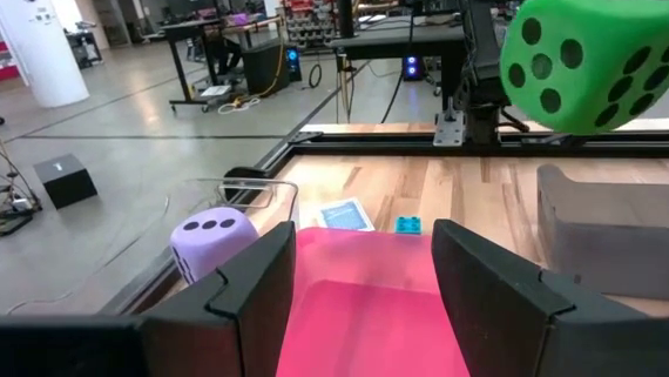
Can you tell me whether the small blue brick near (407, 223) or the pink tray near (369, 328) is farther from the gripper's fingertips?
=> the small blue brick
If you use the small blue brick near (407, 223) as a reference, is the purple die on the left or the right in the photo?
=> left
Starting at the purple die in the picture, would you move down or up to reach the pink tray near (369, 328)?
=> down
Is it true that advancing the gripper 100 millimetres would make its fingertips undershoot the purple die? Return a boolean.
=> true
